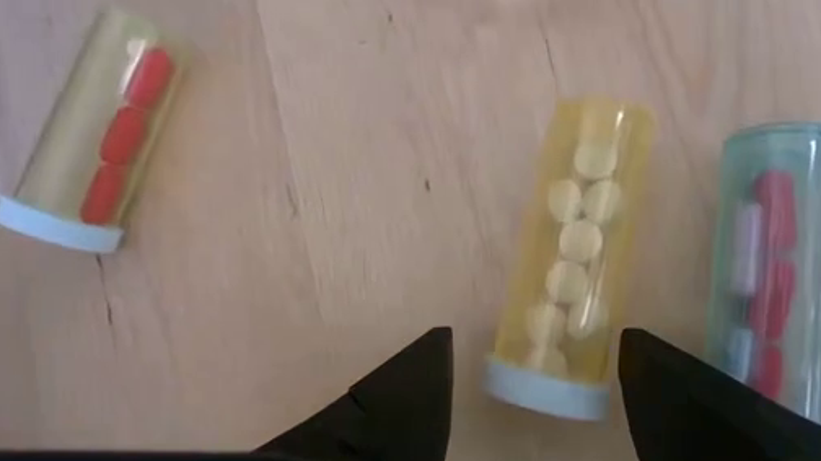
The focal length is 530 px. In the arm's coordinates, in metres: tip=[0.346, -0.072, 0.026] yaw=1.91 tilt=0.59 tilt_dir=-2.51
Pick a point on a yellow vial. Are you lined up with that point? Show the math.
Yellow vial: pixel (564, 346)
Going straight down, the gripper lands at: (535, 352)
Error right in the image ≈ 0.007 m
Error up in the image ≈ 0.001 m
Image right, in the arm's axes = (cos(yaw), sin(yaw)) = (cos(1.91), sin(1.91)) = (-0.333, 0.943)
Image up, in the arm's axes = (-sin(yaw), cos(yaw)) = (-0.943, -0.333)
Move = error right × image right + error up × image up = 0.007 × (-0.333, 0.943) + 0.001 × (-0.943, -0.333) = (-0.003, 0.006) m
New position = tip + move = (0.346, -0.072) + (-0.003, 0.006) = (0.343, -0.066) m
Length of the move = √((-0.003)² + 0.006²) = 0.007 m
Lined up (within 0.02 m)? 0.007 < 0.02, so yes
